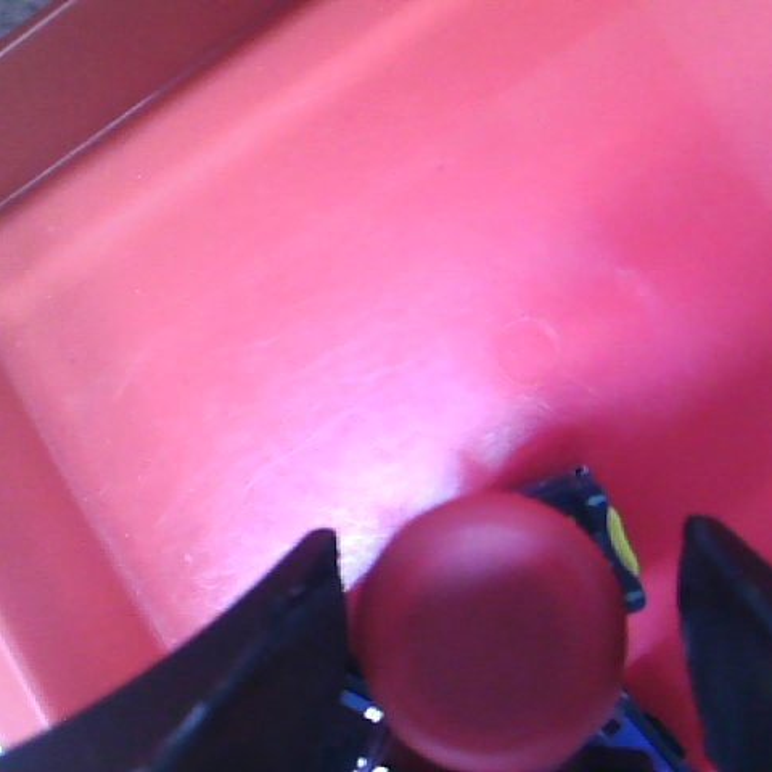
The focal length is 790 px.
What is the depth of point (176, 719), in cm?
6.9
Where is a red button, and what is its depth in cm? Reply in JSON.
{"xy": [489, 626], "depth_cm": 10.5}
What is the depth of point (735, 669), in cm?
9.3
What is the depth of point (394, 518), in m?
0.187
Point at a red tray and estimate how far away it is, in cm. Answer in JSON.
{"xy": [319, 288], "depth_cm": 19.3}
